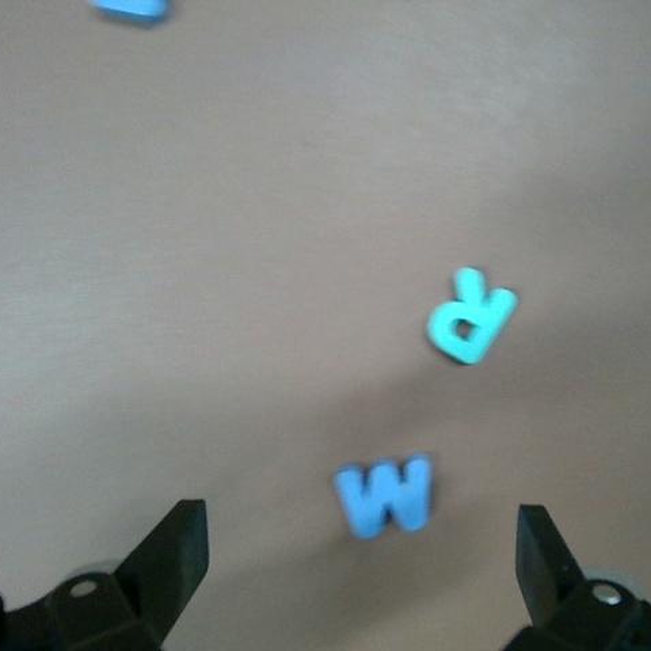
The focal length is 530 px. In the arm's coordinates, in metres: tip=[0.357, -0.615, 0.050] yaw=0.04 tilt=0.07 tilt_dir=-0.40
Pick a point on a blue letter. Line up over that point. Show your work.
Blue letter: at (381, 494)
Spot straight below the gripper: (362, 460)
Offset right in the picture ≈ 0.008 m
Offset up in the picture ≈ -0.012 m
Picture right, in the arm's axes = (cos(yaw), sin(yaw)) = (cos(0.04), sin(0.04)) = (0.999, 0.040)
Picture up, in the arm's axes = (-sin(yaw), cos(yaw)) = (-0.040, 0.999)
Move = offset right * picture right + offset up * picture up = 0.008 * (0.999, 0.040) + (-0.012) * (-0.040, 0.999) = (0.008, -0.012) m
Target = tip + move = (0.357, -0.615) + (0.008, -0.012) = (0.365, -0.627) m
Length of the move = sqrt(0.008^2 + (-0.012)^2) = 0.014 m
Lined up to begin with (within 0.02 m)? 0.014 < 0.02, so yes
